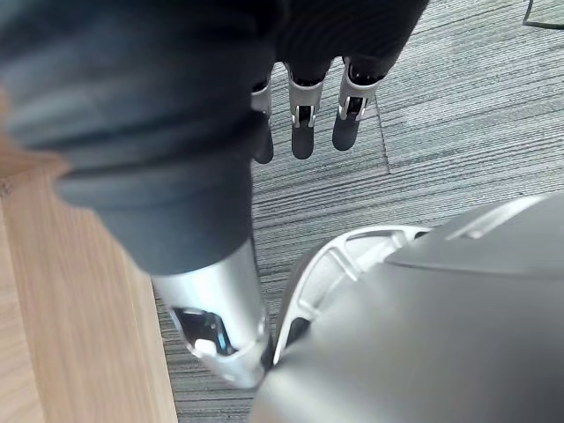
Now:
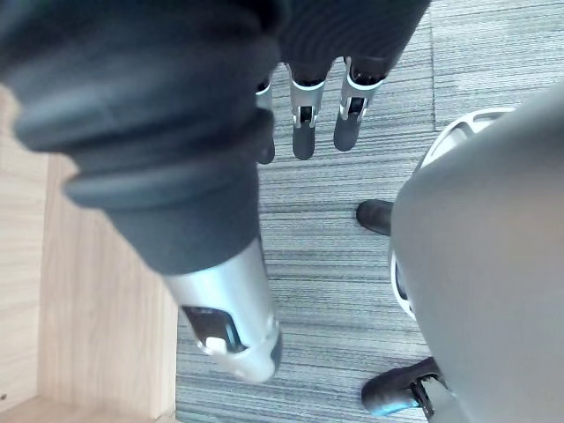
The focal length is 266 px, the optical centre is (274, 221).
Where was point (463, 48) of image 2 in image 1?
[406, 78]
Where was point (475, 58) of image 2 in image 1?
[420, 87]
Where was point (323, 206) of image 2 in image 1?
[292, 266]
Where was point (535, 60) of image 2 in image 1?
[486, 79]
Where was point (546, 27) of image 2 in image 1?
[495, 37]
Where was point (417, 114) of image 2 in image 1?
[368, 157]
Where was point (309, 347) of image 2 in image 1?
hidden
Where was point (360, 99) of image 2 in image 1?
on the gripper
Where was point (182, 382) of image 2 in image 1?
out of view
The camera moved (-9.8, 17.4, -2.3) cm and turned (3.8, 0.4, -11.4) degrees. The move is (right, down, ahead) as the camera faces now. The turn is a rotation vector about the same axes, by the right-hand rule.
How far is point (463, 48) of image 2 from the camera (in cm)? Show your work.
In image 1: (406, 78)
Lens distortion: small
Corrected for the turn = (406, 78) rotated by (-3.8, -0.4, 11.4) degrees = (423, 128)
Disparity in y = 128 - 48 = 80 px
Pixels from centre = 128 - 221 = -93 px
Depth = (focal length * move down - pixels from centre * move ahead) / disparity = (266 * 17.4 - (-93) * (-2.3)) / 80 = (4628.4 - 213.9) / 80 = 4414.5 / 80 = 55.2 cm
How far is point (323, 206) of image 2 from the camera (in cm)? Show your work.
In image 1: (292, 266)
Lens distortion: small
Corrected for the turn = (292, 266) rotated by (-3.8, -0.4, 11.4) degrees = (279, 287)
Disparity in y = 287 - 206 = 81 px
Pixels from centre = 287 - 221 = 66 px
Depth = (focal length * move down - pixels from centre * move ahead) / disparity = (266 * 17.4 - 66 * (-2.3)) / 81 = (4628.4 - (-151.8)) / 81 = 4780.2 / 81 = 59.0 cm
